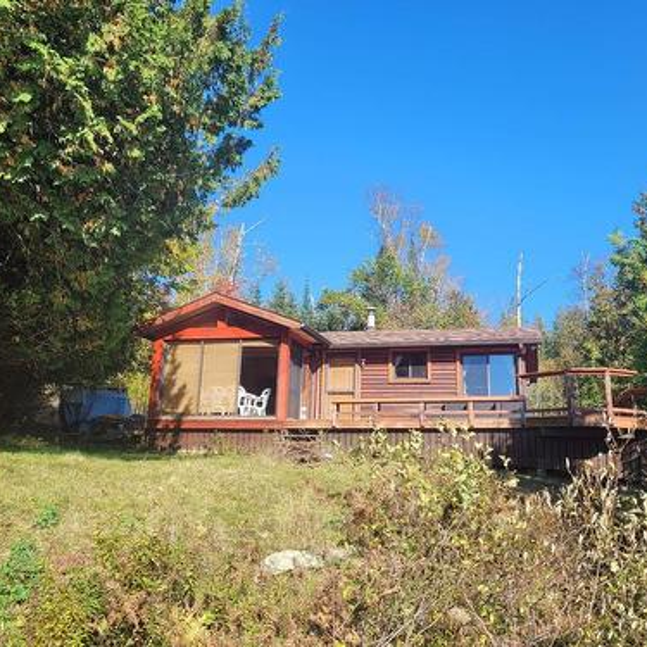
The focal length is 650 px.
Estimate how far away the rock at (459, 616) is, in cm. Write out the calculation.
Endpoints: (447, 615), (470, 615)
Physical size ≈ 16.8 cm
Apparent size = 470 - 447 = 23 px
Distance = focal length · physical size / apparent size = 650 · 16.8 / 23 = 474.8 cm
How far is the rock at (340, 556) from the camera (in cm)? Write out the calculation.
Endpoints: (323, 557), (353, 553)
Physical size ≈ 30.5 cm
Apparent size = √((353 - 323)² + (557 - 553)²) = 30 px
Distance = focal length · physical size / apparent size = 650 · 30.5 / 30 = 660.8 cm
